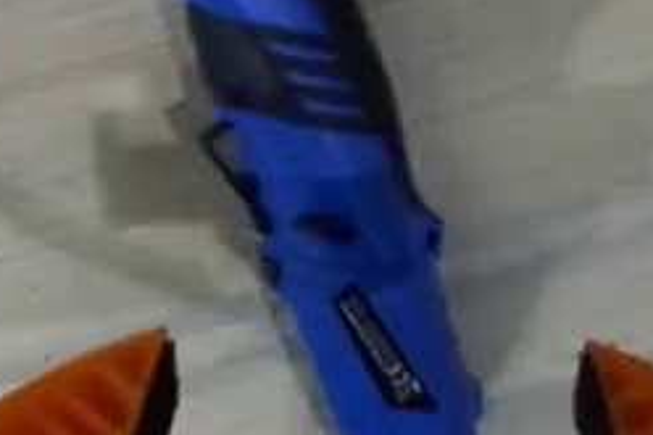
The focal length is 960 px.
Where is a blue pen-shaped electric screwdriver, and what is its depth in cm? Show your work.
Pixel: (301, 141)
Opposite edges: (261, 243), (412, 187)
Apparent size = sqrt((412 - 261)^2 + (243 - 187)^2) = 161 px
Actual size: about 4.6 cm
Depth = focal length * actual size / apparent size = 960 * 4.6 / 161 = 27.4 cm
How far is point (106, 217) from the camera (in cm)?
29.8
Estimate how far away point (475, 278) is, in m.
0.332
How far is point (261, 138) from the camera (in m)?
0.261
